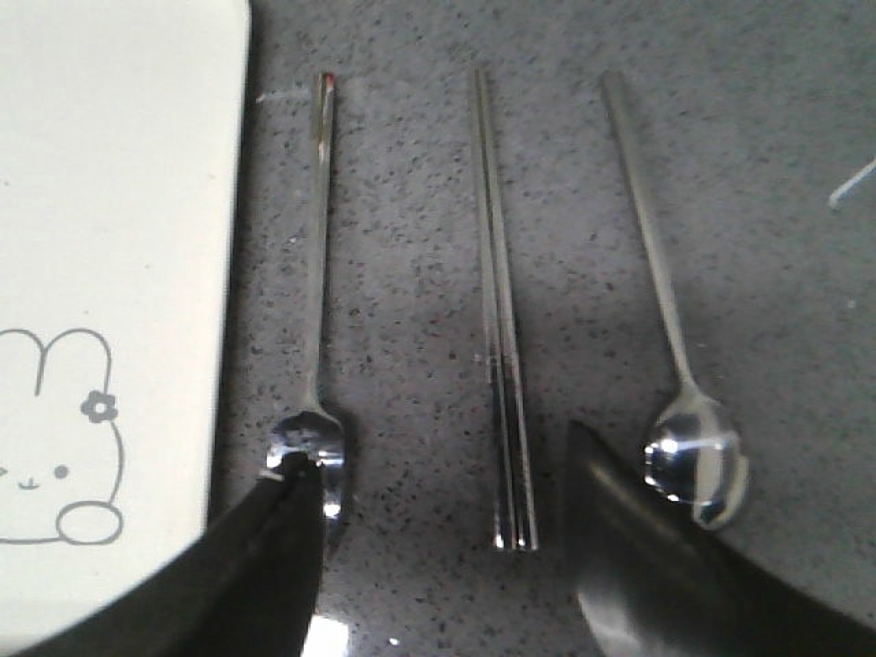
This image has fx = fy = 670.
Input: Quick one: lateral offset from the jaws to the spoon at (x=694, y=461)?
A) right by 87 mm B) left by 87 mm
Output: A)
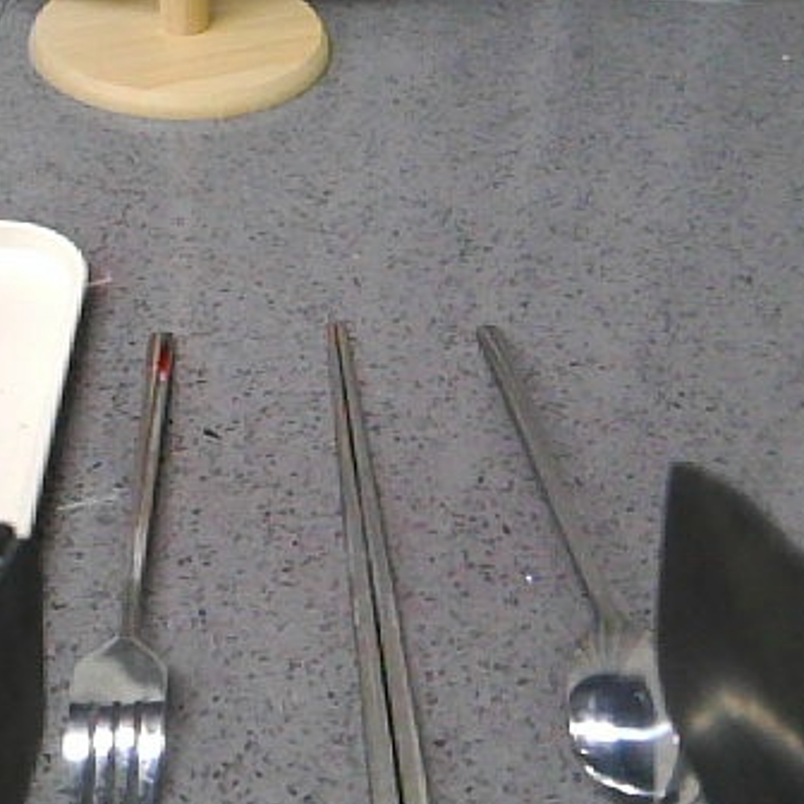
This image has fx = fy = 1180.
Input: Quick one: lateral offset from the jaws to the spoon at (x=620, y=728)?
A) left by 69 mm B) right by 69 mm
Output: B)
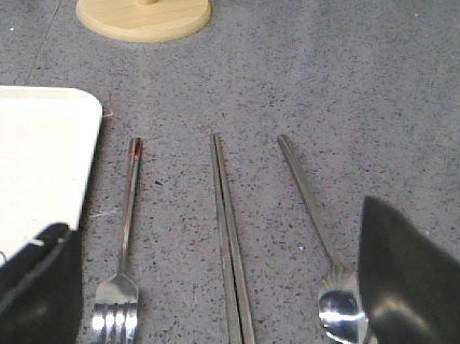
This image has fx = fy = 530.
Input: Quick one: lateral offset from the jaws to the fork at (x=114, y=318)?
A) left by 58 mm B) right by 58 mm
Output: A)
